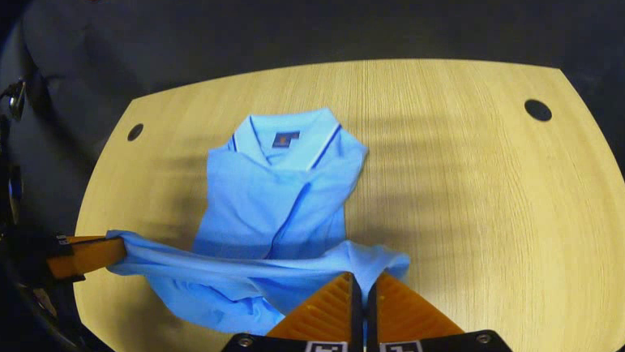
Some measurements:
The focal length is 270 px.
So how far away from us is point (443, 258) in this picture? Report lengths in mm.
250
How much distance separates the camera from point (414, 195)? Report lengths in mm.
300
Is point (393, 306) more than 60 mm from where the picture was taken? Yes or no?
yes
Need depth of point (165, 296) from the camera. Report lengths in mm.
260
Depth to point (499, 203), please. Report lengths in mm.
261
